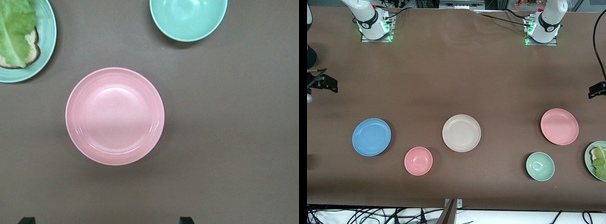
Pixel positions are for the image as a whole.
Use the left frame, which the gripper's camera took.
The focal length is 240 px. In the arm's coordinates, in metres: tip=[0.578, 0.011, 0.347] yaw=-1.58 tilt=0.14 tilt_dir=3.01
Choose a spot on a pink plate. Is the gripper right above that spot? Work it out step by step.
Pink plate: at (116, 116)
Where the gripper would land: (121, 121)
Offset right in the picture ≈ -0.011 m
Offset up in the picture ≈ 0.011 m
Picture right, in the arm's axes = (cos(yaw), sin(yaw)) = (cos(-1.58), sin(-1.58)) = (-0.009, -1.000)
Picture up, in the arm's axes = (-sin(yaw), cos(yaw)) = (1.000, -0.009)
Move = offset right * picture right + offset up * picture up = -0.011 * (-0.009, -1.000) + 0.011 * (1.000, -0.009) = (0.011, 0.011) m
Target = tip + move = (0.578, 0.011) + (0.011, 0.011) = (0.589, 0.022) m
Distance to move = sqrt(0.011^2 + 0.011^2) = 0.016 m
Lined up (within 0.02 m)? 0.016 < 0.02, so yes
